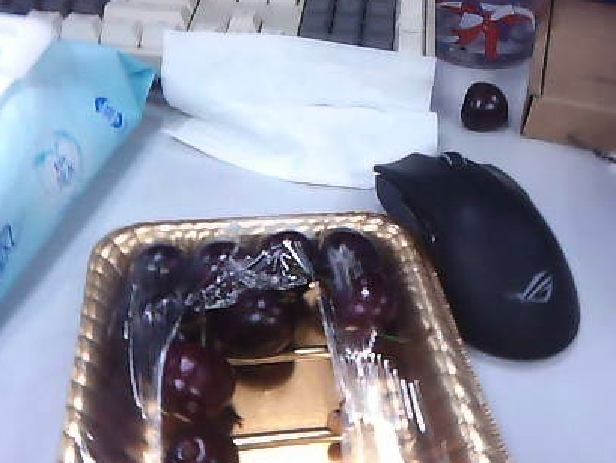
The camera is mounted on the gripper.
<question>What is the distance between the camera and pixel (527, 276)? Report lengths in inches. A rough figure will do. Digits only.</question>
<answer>11</answer>
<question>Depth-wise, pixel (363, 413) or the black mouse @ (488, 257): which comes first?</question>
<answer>pixel (363, 413)</answer>
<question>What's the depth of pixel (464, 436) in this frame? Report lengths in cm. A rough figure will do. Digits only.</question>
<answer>22</answer>
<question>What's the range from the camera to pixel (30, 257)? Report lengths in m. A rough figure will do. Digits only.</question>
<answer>0.29</answer>
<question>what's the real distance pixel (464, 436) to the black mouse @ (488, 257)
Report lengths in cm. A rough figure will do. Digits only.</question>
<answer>9</answer>
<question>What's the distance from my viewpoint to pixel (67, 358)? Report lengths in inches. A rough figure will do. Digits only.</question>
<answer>11</answer>
